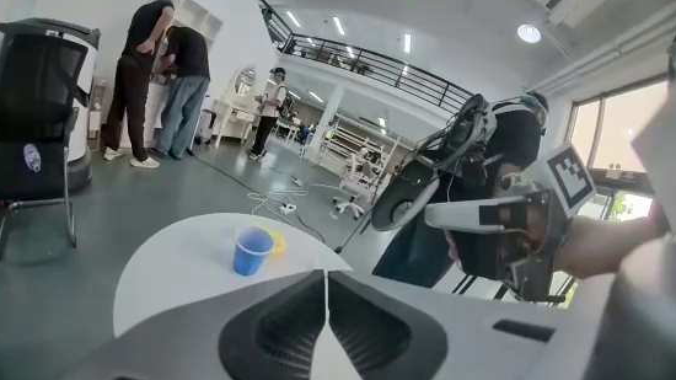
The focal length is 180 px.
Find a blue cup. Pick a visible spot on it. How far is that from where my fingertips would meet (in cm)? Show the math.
Where the fingertips would meet: pixel (338, 269), depth ≈ 11.0 cm
Blue cup: pixel (252, 241), depth ≈ 32.7 cm
Ahead = object depth − fingertip depth = 32.7 − 11.0 = 21.7 cm
Right of the fingertips ≈ -14.6 cm
Down from the fingertips ≈ 5.5 cm
Straight-line distance = √(ahead² + right² + down²) = √(21.7² + (-14.6)² + 5.5²) = 26.7 cm
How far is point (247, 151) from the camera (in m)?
3.38
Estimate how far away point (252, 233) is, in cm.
33.0
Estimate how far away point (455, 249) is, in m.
0.20
